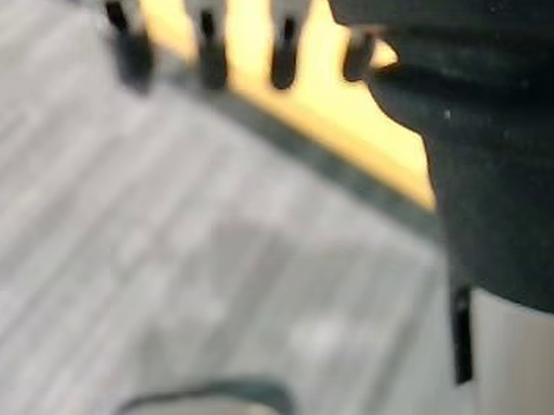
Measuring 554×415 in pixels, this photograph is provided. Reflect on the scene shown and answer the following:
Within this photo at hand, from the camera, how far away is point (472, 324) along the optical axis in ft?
0.29

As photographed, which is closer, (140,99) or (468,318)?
(468,318)

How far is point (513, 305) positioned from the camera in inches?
3.08

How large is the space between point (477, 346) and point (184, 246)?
1.504 feet

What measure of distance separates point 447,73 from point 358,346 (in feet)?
1.57

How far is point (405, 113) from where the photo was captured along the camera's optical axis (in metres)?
0.07

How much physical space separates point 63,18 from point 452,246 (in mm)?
699

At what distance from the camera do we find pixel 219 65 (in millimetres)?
186

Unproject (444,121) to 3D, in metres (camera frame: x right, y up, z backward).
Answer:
(0.021, 0.011, -0.063)

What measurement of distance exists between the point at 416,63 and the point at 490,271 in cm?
3.4

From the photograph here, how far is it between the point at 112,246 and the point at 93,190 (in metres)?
0.07

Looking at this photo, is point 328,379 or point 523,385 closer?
point 523,385

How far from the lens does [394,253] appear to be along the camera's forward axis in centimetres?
55.3

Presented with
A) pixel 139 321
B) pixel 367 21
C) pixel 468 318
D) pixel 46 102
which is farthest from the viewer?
pixel 46 102

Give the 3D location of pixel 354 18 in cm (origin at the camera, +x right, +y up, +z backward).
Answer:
(1.1, 2.7, -6.9)

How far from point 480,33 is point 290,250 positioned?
1.608 ft

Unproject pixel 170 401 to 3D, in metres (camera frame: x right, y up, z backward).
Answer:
(-0.104, -0.190, -0.468)

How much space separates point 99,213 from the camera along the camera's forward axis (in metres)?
0.53

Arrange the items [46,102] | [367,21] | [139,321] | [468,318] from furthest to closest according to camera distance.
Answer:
1. [46,102]
2. [139,321]
3. [468,318]
4. [367,21]

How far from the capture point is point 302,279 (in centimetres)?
52.9

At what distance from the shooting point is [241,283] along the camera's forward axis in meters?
0.52

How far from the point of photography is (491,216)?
0.230 ft

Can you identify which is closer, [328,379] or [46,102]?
[328,379]
